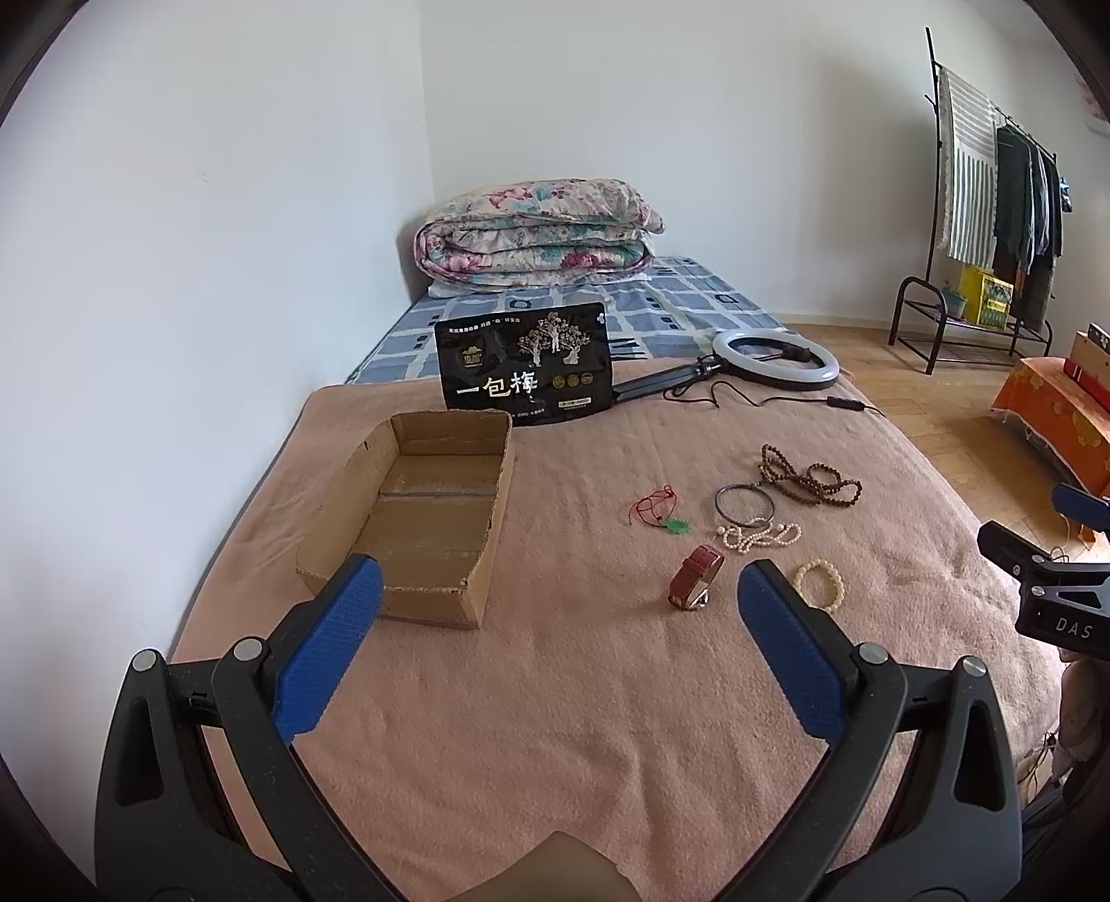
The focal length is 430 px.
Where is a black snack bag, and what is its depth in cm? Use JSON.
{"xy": [527, 364], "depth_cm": 57.6}
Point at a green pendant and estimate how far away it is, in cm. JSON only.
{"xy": [658, 510], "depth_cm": 43.8}
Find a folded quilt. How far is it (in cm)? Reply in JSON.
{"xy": [535, 228], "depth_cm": 114.7}
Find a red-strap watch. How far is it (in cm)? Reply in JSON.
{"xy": [693, 576], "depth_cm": 31.1}
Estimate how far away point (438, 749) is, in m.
0.243
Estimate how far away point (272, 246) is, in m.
0.537
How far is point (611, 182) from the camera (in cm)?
110.1
